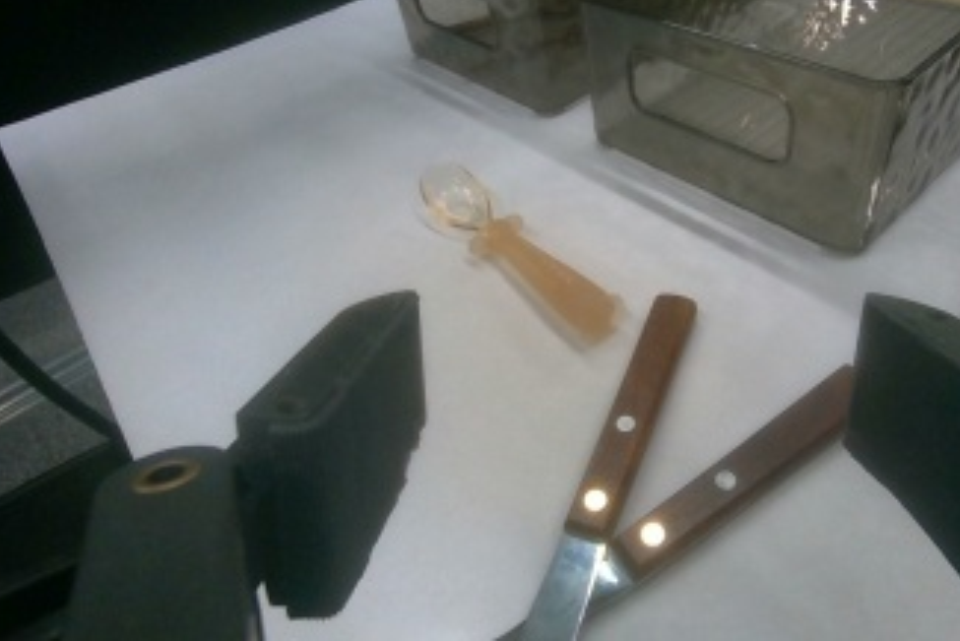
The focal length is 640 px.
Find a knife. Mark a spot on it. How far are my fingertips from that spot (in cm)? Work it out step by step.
Where the fingertips would meet: pixel (628, 324), depth ~ 11.2 cm
Knife: pixel (615, 450), depth ~ 19.6 cm
Forward = object depth - fingertip depth = 19.6 - 11.2 = 8.4 cm
Right of the fingertips ~ 0.3 cm
Down from the fingertips ~ 4.4 cm
Distance = sqrt(forward**2 + right**2 + down**2) = sqrt(8.4**2 + 0.3**2 + 4.4**2) = 9.5 cm
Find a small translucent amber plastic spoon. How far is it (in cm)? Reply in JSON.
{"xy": [580, 302], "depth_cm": 25.5}
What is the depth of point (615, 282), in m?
0.27
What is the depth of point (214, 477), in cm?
6.1
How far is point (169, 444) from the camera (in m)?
0.23
